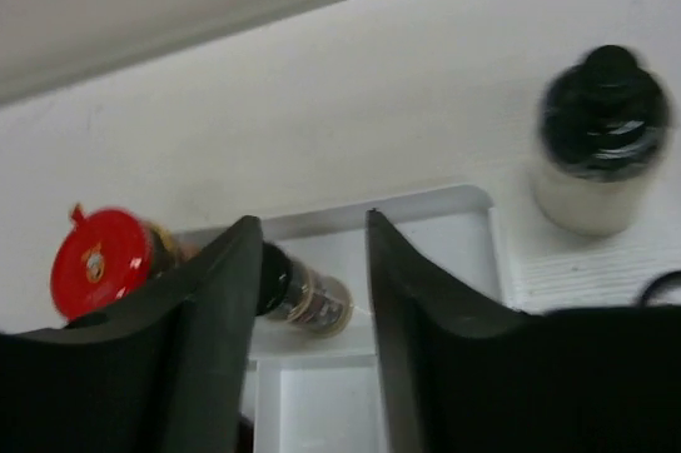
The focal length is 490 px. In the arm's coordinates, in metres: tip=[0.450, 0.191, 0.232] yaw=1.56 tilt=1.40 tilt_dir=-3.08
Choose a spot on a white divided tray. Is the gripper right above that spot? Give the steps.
White divided tray: pixel (311, 388)
Spot straight below the gripper: (447, 334)
Offset right in the picture ~ -0.094 m
Offset up in the picture ~ -0.029 m
Picture right, in the arm's axes = (cos(yaw), sin(yaw)) = (cos(1.56), sin(1.56)) = (0.011, 1.000)
Picture up, in the arm's axes = (-sin(yaw), cos(yaw)) = (-1.000, 0.011)
Move = offset right * picture right + offset up * picture up = -0.094 * (0.011, 1.000) + (-0.029) * (-1.000, 0.011) = (0.028, -0.094) m
Target = tip + move = (0.450, 0.191) + (0.028, -0.094) = (0.478, 0.097) m
Length of the move = sqrt(0.028**2 + (-0.094)**2) = 0.098 m
Lined up (within 0.02 m)? 0.098 >= 0.02, so no
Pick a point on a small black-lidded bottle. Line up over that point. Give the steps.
Small black-lidded bottle: pixel (606, 111)
Spot straight below the gripper: (447, 334)
Offset right in the picture ~ 0.102 m
Offset up in the picture ~ 0.064 m
Picture right, in the arm's axes = (cos(yaw), sin(yaw)) = (cos(1.56), sin(1.56)) = (0.011, 1.000)
Picture up, in the arm's axes = (-sin(yaw), cos(yaw)) = (-1.000, 0.011)
Move = offset right * picture right + offset up * picture up = 0.102 * (0.011, 1.000) + 0.064 * (-1.000, 0.011) = (-0.063, 0.103) m
Target = tip + move = (0.450, 0.191) + (-0.063, 0.103) = (0.387, 0.294) m
Length of the move = sqrt((-0.063)**2 + 0.103**2) = 0.121 m
Lined up before moving (within 0.02 m)? 0.121 >= 0.02, so no
